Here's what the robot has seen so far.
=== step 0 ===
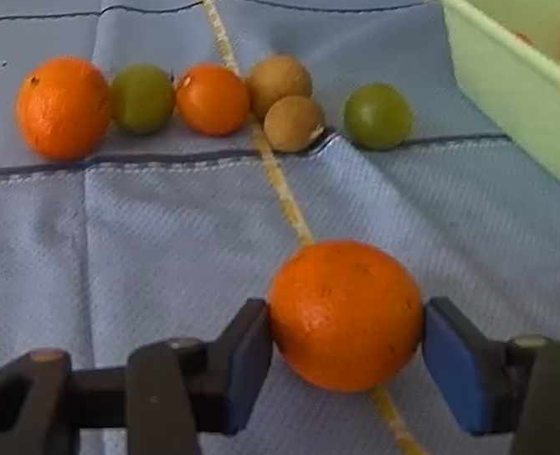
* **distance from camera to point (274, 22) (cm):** 34.0
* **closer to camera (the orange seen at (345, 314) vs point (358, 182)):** orange seen at (345, 314)
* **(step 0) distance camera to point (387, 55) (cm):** 32.7
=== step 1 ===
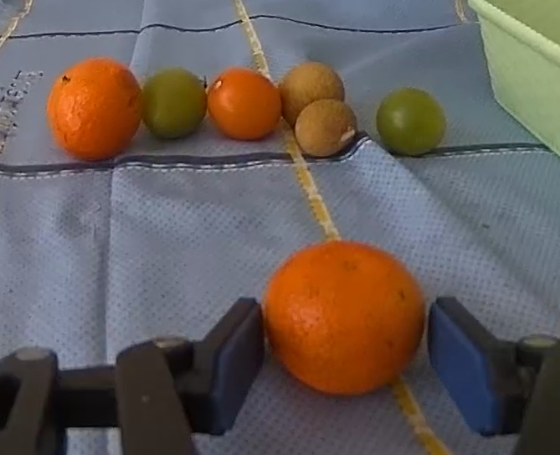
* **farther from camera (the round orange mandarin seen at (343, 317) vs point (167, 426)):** round orange mandarin seen at (343, 317)
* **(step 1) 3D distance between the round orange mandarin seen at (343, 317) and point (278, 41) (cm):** 22.6
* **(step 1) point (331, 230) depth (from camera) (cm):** 21.0
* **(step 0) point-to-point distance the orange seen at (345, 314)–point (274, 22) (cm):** 24.3
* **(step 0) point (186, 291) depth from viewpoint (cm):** 19.2
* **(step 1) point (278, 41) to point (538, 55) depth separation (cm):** 9.0
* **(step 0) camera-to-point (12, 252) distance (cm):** 19.5
